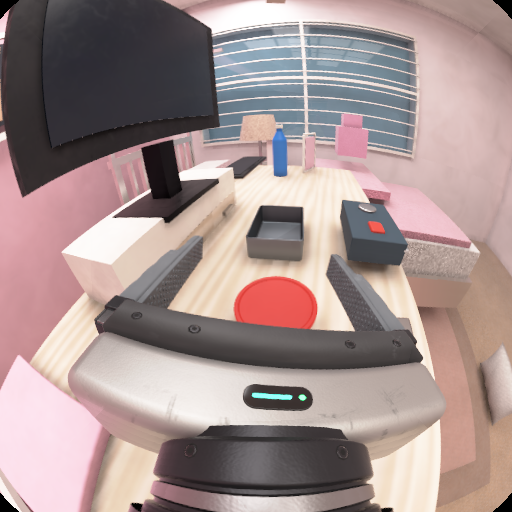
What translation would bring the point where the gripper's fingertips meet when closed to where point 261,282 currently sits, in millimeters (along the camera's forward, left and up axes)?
(81, 3, -37)

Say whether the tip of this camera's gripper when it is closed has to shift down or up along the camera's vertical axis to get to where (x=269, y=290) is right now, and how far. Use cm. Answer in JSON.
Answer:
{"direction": "down", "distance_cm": 4.6}

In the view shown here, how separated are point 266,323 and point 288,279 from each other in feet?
0.256

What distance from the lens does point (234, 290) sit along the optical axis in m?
0.354

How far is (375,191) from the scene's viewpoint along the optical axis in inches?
40.12

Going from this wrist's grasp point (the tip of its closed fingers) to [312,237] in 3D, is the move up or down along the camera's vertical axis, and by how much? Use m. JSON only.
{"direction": "up", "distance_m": 0.043}

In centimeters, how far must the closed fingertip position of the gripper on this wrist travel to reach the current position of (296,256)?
20.0

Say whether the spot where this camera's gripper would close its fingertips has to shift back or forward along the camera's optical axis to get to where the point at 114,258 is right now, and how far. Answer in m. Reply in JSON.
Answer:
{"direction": "forward", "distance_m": 0.035}

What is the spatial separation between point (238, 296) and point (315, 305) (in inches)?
3.87

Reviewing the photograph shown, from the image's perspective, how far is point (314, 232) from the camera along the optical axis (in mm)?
493

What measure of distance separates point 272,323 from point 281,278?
0.076 meters

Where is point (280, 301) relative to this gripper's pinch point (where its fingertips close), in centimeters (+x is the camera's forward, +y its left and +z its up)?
(5.1, -2.0, -5.7)

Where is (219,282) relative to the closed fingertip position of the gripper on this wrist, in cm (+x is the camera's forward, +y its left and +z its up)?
(16.4, 7.6, -4.8)

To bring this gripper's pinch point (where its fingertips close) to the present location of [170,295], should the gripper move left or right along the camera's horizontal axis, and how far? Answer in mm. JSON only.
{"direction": "left", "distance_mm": 68}

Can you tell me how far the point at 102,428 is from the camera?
138mm

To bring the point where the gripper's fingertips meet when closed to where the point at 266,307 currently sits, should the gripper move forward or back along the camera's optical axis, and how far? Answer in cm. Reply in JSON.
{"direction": "forward", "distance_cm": 4.4}

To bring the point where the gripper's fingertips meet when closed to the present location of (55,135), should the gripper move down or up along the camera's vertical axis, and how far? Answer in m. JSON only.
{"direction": "up", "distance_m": 0.146}

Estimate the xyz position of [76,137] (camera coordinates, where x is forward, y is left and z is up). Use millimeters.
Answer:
(171, 234, 155)

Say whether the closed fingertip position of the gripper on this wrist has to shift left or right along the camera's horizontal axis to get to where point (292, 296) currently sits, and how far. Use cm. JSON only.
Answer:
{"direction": "right", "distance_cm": 3.6}

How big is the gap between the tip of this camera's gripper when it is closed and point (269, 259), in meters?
0.208
